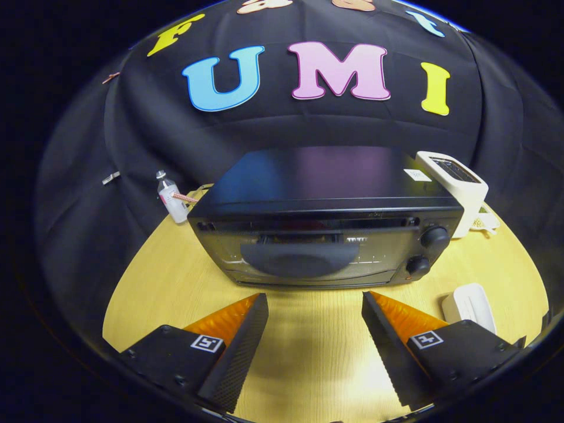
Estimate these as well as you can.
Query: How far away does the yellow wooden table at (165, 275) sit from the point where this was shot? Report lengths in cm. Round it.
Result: 37 centimeters.
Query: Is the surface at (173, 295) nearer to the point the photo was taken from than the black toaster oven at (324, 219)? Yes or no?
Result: No.
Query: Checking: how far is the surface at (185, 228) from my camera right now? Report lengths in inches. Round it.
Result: 20 inches.
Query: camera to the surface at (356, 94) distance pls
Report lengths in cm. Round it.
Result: 55 centimeters.
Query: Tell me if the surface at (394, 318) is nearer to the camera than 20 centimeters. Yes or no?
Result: Yes.
